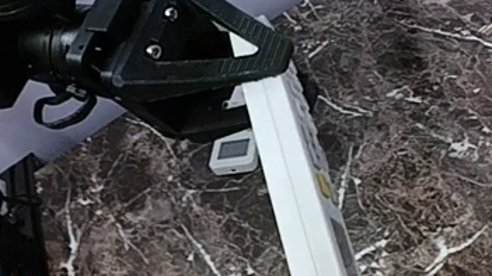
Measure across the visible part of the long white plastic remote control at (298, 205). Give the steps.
Physical size: about 2.5 cm
Endpoints: (275, 212), (334, 195)
Size in the image = sqrt((334 - 275)^2 + (212 - 195)^2) = 61 px
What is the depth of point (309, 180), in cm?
18.4
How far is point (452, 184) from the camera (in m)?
0.435
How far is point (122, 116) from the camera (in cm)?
69.8
